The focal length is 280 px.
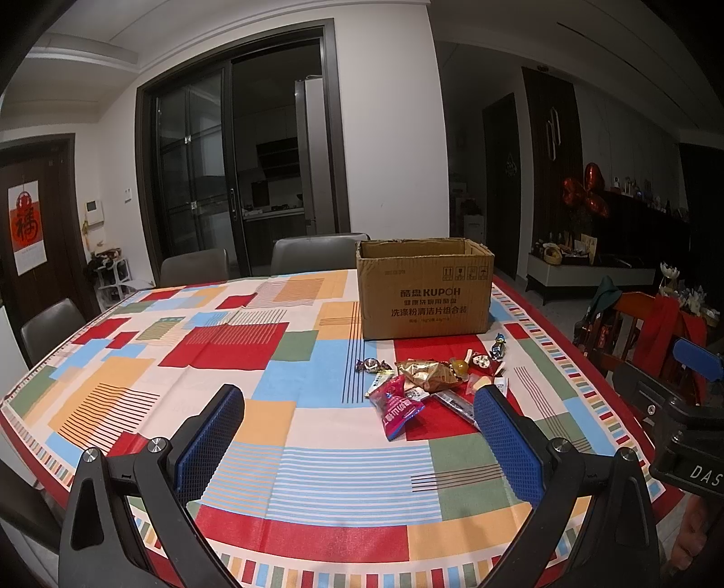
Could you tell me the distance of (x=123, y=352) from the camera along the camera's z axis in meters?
0.50

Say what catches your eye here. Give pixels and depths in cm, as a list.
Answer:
- pink packet (398, 407): 30.4 cm
- tabletop (150, 407): 33.7 cm

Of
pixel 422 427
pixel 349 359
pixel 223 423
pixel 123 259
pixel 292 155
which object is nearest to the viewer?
pixel 223 423

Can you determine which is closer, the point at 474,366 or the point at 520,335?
the point at 474,366

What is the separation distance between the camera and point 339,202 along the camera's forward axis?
1541mm

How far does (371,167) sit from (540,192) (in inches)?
70.18

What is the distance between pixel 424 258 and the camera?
428 mm

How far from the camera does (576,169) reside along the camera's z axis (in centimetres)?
185.0

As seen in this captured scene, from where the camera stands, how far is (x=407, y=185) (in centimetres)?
148.1

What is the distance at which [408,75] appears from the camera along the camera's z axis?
1180 mm

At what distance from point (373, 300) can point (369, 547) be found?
0.36 m

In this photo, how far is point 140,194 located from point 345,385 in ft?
7.13

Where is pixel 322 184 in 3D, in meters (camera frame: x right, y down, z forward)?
(-0.226, -0.776, 1.628)

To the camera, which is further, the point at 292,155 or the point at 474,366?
the point at 292,155

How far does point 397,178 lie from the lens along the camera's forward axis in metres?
1.47

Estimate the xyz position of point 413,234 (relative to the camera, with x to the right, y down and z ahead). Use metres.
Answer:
(0.327, -0.434, 1.603)

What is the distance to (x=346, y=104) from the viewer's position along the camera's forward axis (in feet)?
4.21

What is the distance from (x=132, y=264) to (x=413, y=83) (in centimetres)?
241.5
